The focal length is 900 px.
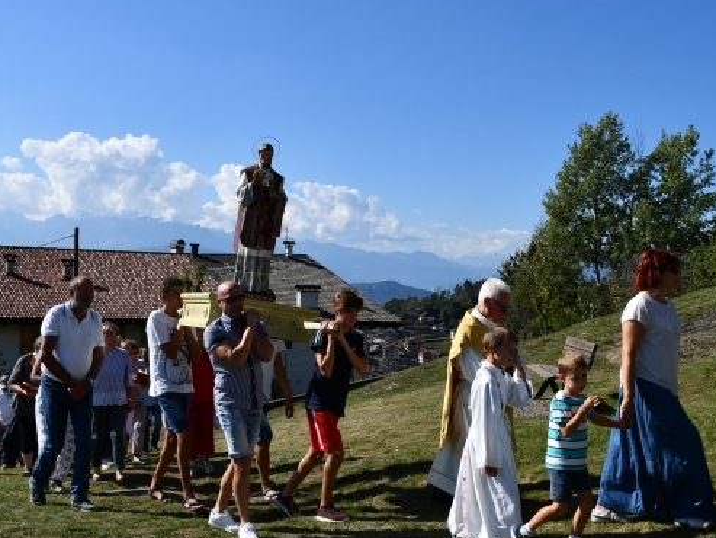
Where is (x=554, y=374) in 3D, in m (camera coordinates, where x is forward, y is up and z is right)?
(13.72, -1.62, 3.02)

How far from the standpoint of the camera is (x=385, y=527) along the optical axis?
7.20m

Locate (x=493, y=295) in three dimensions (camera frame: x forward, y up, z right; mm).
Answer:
(6929, -209, 1047)

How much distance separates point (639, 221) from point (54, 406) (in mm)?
50570

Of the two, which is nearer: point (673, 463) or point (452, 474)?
point (673, 463)

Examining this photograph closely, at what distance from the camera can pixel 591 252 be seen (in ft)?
183

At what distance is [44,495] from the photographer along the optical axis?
8.16 metres

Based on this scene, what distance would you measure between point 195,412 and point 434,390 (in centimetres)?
962

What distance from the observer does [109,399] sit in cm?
989

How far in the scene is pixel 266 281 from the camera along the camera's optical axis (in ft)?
34.2

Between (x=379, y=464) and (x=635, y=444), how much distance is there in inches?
150

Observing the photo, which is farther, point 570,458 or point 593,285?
point 593,285

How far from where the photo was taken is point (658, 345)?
633 centimetres

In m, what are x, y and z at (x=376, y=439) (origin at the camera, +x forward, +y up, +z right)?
(11.71, -2.23, 0.25)

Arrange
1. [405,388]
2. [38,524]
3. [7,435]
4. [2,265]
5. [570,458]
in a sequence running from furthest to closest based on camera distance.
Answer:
[2,265]
[405,388]
[7,435]
[38,524]
[570,458]

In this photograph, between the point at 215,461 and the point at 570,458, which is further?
the point at 215,461

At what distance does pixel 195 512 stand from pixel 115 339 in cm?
276

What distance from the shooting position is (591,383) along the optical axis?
51.2ft

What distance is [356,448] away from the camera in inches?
441

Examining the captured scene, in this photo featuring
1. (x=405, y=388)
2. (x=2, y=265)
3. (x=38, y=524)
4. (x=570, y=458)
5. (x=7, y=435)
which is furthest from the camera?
(x=2, y=265)

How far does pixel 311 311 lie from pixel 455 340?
219 cm

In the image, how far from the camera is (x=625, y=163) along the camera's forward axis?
55.6 m

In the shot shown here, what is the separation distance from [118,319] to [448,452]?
37.4 m
